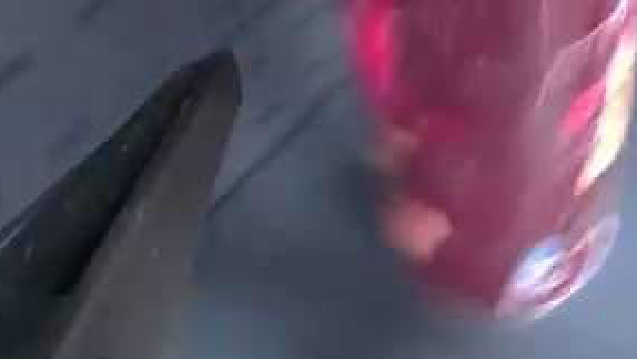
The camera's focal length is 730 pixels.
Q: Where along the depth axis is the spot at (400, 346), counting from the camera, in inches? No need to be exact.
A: around 8 in
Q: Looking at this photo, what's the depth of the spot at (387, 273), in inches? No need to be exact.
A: around 8 in
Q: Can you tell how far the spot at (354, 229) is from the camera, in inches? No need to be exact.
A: around 9 in
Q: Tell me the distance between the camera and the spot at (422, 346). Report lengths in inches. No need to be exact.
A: around 8 in
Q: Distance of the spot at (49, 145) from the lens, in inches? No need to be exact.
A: around 7 in
